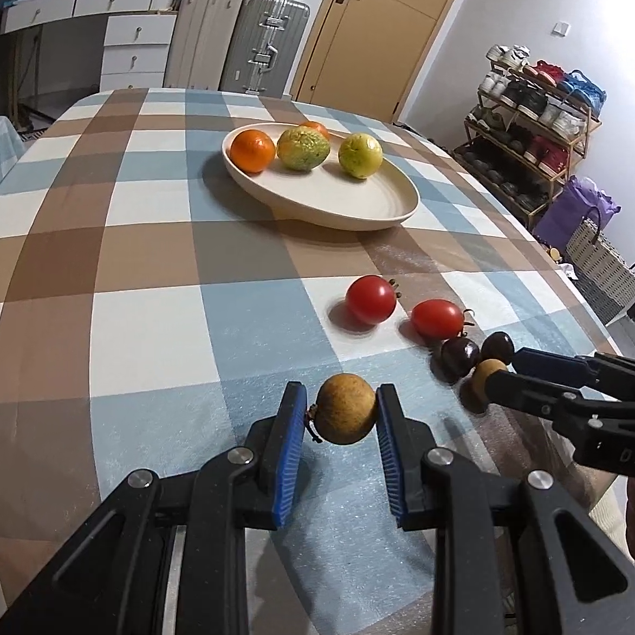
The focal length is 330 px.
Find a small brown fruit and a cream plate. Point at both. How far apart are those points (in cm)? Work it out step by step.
Small brown fruit: pixel (344, 410), depth ≈ 11.0 cm
Cream plate: pixel (323, 197), depth ≈ 29.4 cm
Difference in the image plane ≈ 13.6 cm
Depth difference = 29.4 − 11.0 = 18.4 cm
Total distance = √(difference in the image plane² + depth difference²) = √(13.6² + 18.4²) = 22.9 cm
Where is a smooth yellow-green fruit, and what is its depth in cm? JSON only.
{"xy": [359, 155], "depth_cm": 31.9}
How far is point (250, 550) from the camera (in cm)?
10.1
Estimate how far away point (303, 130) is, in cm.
28.3
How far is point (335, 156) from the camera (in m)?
0.37
